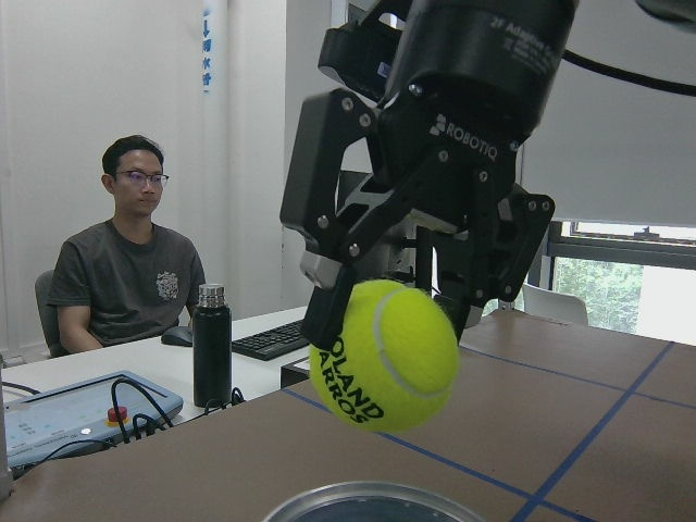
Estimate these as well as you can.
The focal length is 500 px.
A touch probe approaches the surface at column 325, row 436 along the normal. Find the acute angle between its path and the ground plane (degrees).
90
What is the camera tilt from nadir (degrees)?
82
